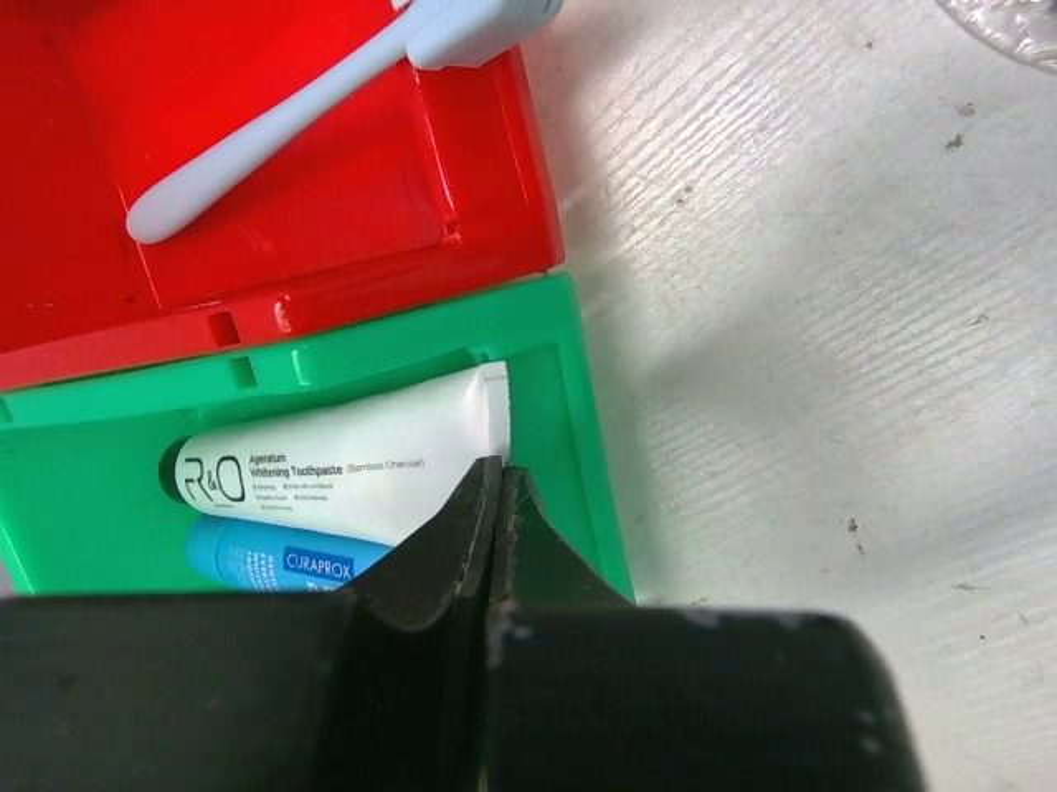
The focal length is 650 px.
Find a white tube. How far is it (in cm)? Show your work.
Pixel: (332, 471)
Endpoints: (329, 408), (362, 539)
Span in the image = sqrt((362 - 329)^2 + (539 - 408)^2) = 135 px
Actual span: about 3.7 cm
Depth = focal length * actual span / span in the image = 650 * 3.7 / 135 = 17.8 cm
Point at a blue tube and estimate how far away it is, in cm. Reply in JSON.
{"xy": [273, 563], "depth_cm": 20.8}
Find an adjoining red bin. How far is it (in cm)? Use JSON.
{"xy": [332, 198], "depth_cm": 19.7}
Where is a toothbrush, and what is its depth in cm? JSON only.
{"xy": [283, 131], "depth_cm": 15.9}
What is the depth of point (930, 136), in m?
0.142
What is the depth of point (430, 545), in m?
0.094
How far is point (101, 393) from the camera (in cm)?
15.3
